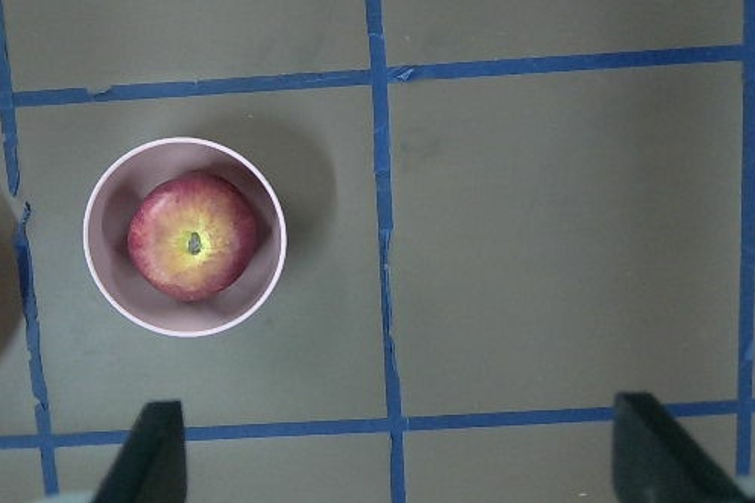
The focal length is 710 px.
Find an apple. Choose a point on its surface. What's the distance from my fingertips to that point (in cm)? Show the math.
Where the fingertips would meet: at (394, 414), depth ~ 16.0 cm
Apple: at (192, 240), depth ~ 39.9 cm
Forward = object depth - fingertip depth = 39.9 - 16.0 = 23.9 cm
Right of the fingertips ~ -9.6 cm
Down from the fingertips ~ -1.2 cm
Distance = sqrt(forward**2 + right**2 + down**2) = sqrt(23.9**2 + (-9.6)**2 + (-1.2)**2) = 25.8 cm
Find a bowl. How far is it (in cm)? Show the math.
Location: (158, 161)
Opposite edges: (185, 137), (185, 336)
Span in the image = 336 - 137 = 199 px
True span ~ 12.0 cm
Depth = focal length * true span / span in the image = 710 * 12.0 / 199 = 42.8 cm
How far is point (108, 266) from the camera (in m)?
0.428
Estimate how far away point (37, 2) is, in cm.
45.1
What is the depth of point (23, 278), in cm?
47.5
